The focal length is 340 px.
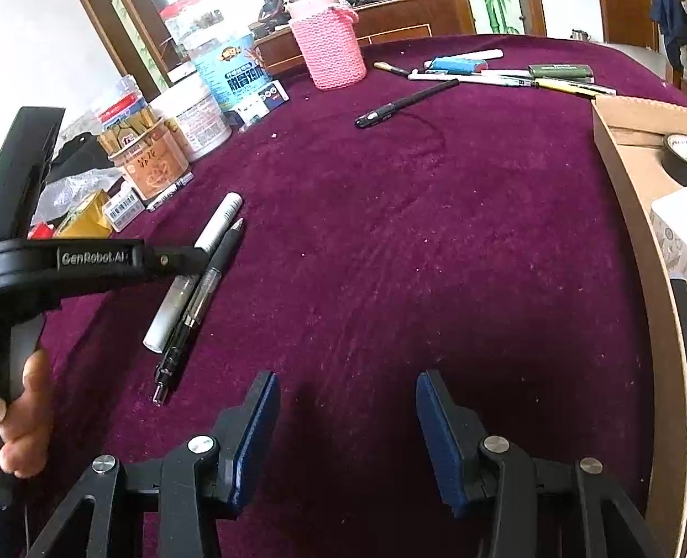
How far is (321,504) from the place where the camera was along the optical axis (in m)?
0.107

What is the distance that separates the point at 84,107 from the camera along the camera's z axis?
1.163m

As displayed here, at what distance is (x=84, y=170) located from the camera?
103.1 centimetres

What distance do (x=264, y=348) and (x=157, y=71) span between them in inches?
70.62

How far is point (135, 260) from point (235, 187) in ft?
0.570

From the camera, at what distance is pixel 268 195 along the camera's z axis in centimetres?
27.0

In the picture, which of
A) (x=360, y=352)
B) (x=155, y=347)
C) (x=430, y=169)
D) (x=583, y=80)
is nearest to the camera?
(x=360, y=352)

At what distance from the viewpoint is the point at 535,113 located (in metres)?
0.243

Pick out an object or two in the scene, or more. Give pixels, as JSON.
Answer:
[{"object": "cardboard tray", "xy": [634, 229]}]

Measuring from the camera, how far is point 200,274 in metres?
0.212

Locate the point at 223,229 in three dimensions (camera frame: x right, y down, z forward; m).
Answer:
(-0.090, -0.038, 0.243)

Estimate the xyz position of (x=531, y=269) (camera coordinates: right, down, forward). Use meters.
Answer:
(0.090, -0.005, 0.146)

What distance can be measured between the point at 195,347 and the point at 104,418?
0.086 m

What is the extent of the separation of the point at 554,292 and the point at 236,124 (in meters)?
0.448

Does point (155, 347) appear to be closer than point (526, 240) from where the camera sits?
No

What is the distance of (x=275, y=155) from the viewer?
0.324 meters

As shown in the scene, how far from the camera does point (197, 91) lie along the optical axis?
36.5 cm

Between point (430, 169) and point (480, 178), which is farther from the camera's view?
point (430, 169)
